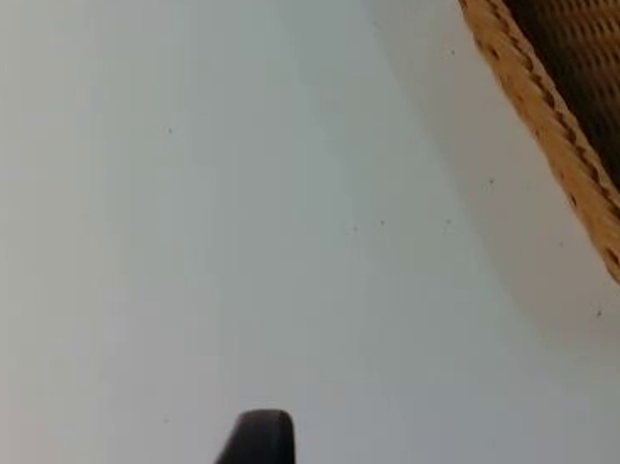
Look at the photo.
In camera coordinates, the point at (83, 61) has a depth of 22.9 inches.
The distance between the lens and the point at (233, 311) is 18.8 inches.
Comparing how far the point at (571, 388) and the point at (269, 36) are from the camera, the farther is the point at (269, 36).
The real-world distance between the point at (269, 36) and the point at (83, 61) is approximately 4.2 inches.
The z-distance from the camera to the point at (607, 196) is 17.4 inches.
The point at (156, 32) lies at roughly 23.5 inches from the camera.
The distance between the camera and the point at (588, 132) comes out to 21.1 inches.
